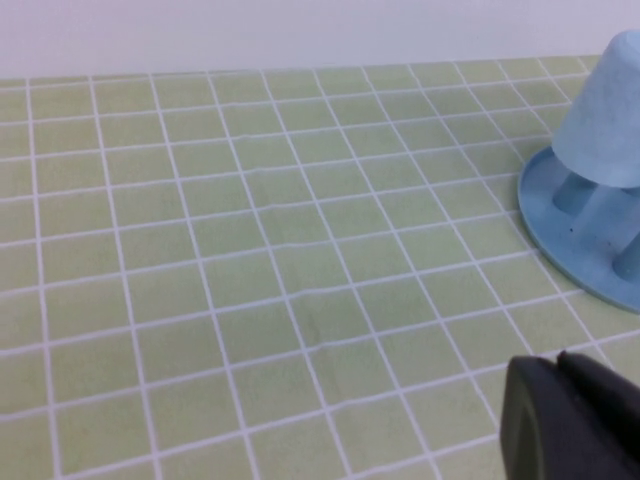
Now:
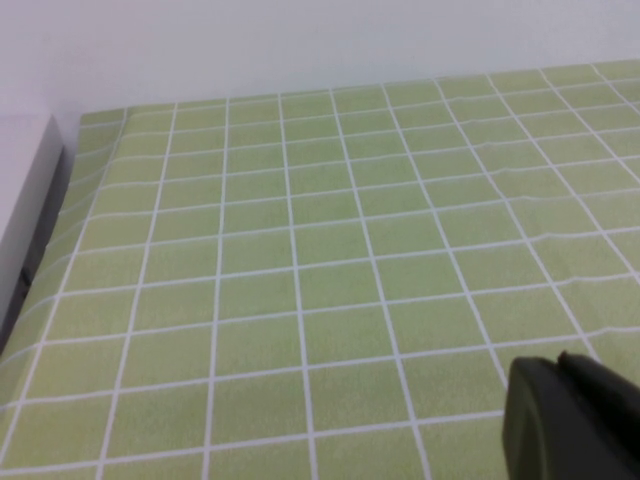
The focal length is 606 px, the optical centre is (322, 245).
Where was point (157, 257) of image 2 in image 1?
out of view
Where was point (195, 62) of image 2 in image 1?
out of view
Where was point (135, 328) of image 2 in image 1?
out of view
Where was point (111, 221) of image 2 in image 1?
out of view
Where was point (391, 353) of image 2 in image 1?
out of view
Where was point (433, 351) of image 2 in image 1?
out of view
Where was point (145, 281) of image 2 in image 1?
out of view
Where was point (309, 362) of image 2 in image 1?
out of view
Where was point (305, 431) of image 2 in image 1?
out of view
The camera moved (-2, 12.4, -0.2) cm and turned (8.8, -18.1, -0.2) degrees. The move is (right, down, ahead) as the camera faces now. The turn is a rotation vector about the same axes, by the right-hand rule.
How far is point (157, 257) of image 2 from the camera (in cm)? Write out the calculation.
In image 1: out of view, so can't triangulate
Depth ≈ 37.8 cm
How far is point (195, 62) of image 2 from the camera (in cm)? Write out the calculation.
In image 1: out of view, so can't triangulate
Depth ≈ 53.0 cm
